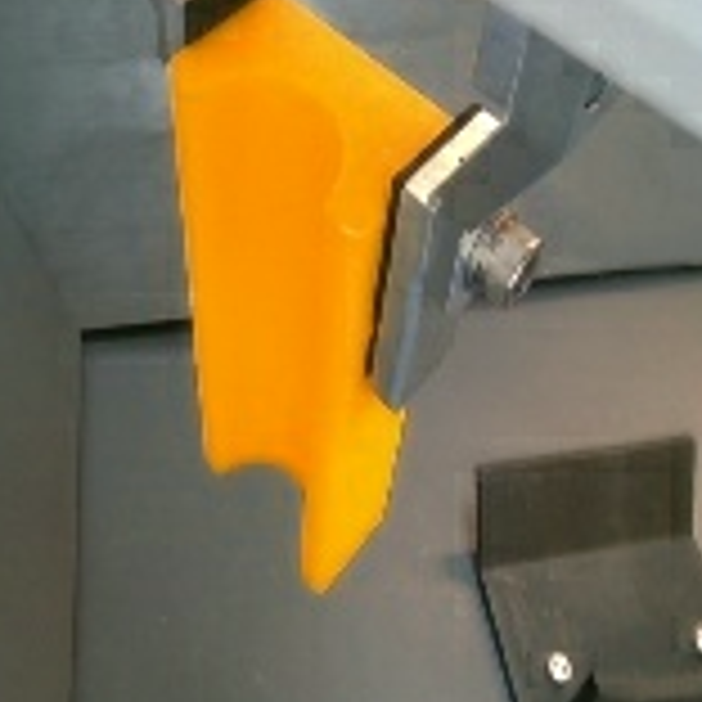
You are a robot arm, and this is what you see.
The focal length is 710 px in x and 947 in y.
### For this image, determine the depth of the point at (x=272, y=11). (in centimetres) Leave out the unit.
14.0

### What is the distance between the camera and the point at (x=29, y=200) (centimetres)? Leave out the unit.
40.0

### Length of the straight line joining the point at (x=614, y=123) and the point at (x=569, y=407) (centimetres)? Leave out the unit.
15.1

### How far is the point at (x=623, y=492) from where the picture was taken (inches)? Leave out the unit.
15.0

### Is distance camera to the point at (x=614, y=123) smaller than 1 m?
Yes.

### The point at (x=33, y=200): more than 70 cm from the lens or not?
No.

